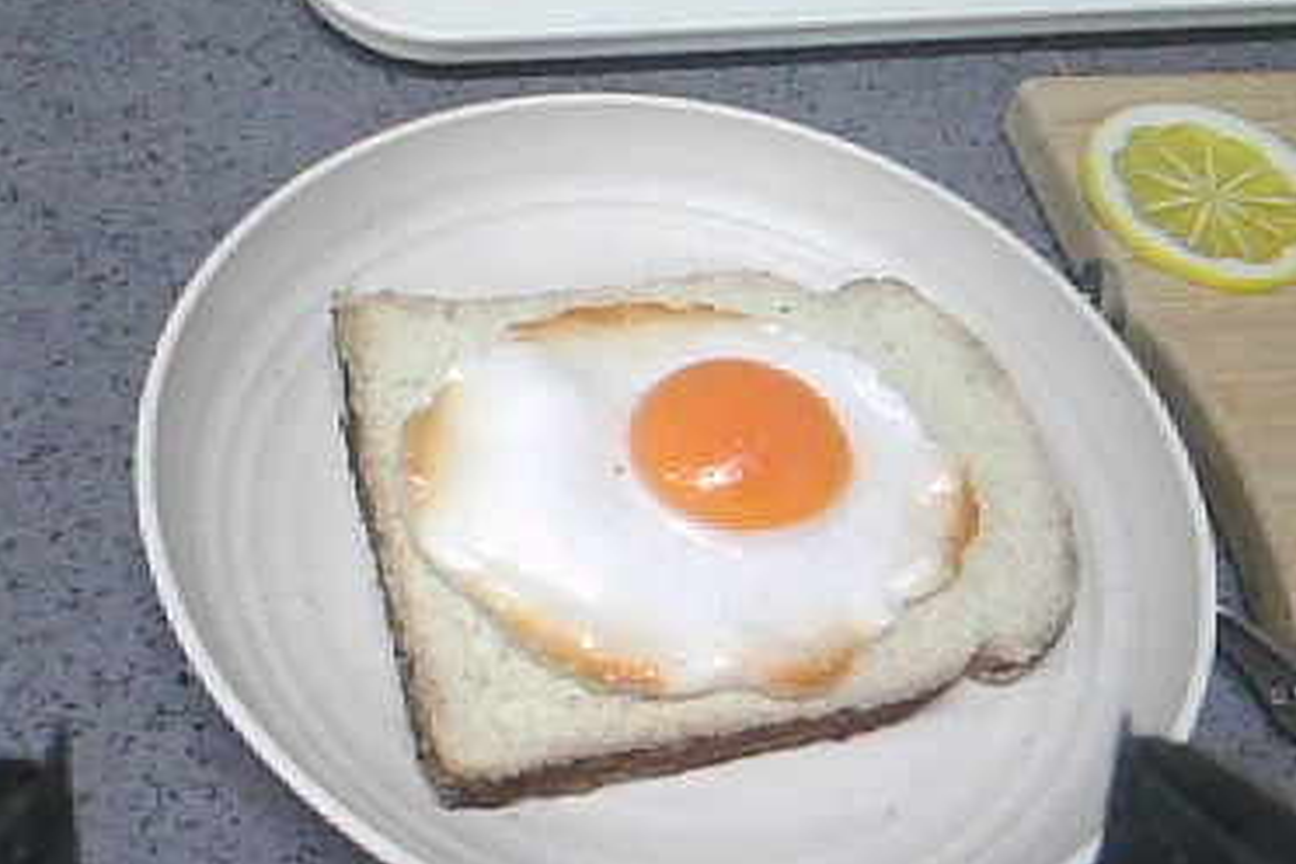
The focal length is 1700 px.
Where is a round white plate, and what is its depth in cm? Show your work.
Position in the image: (897, 841)
Opposite edges: (153, 360), (1198, 708)
Apparent size = √((1198 − 153)² + (708 − 360)²) = 1101 px
Physical size ≈ 19.6 cm
Depth = focal length × physical size / apparent size = 1700 × 19.6 / 1101 = 30.3 cm
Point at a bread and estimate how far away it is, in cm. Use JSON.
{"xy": [510, 726], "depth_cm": 28.3}
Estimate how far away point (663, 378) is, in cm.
32.4
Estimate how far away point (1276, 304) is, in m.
0.381
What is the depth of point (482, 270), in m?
0.364
